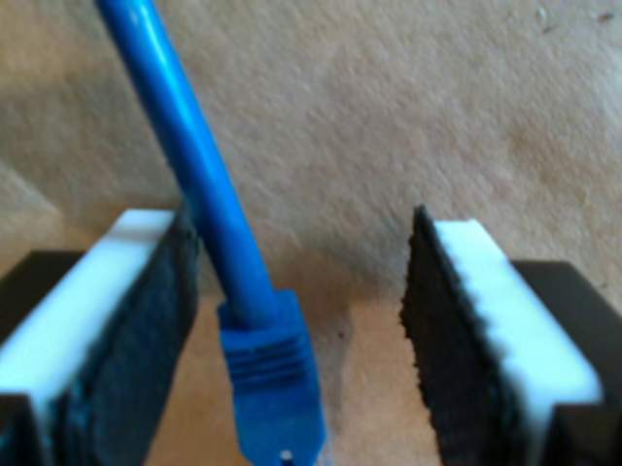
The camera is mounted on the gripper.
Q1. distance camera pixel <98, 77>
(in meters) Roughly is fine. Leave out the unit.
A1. 0.09

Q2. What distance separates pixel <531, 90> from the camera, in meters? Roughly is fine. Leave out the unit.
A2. 0.09

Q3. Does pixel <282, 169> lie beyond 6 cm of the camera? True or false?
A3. True

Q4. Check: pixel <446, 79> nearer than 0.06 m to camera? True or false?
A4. False

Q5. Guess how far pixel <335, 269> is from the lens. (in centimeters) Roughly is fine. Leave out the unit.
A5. 10

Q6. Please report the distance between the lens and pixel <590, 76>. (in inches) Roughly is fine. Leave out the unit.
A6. 4

